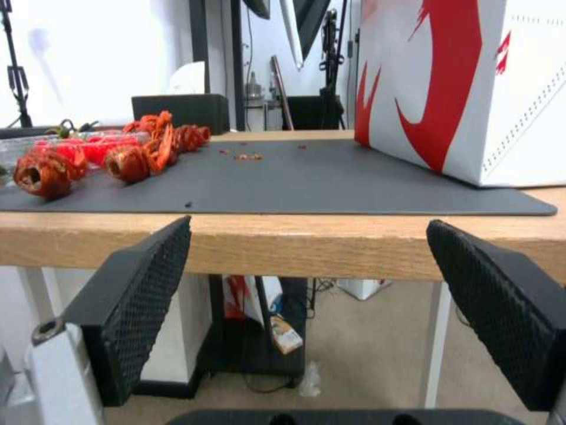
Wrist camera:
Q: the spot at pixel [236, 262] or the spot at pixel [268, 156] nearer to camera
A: the spot at pixel [236, 262]
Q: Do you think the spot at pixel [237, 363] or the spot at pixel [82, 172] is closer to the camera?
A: the spot at pixel [82, 172]
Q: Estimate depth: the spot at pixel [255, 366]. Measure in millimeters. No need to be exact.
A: approx. 1125 mm
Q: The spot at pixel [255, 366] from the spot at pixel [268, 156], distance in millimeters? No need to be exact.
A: approx. 878 mm
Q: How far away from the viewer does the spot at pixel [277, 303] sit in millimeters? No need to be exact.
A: approx. 1408 mm
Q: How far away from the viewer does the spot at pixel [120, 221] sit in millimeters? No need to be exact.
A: approx. 196 mm
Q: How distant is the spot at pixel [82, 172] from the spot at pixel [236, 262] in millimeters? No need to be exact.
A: approx. 193 mm
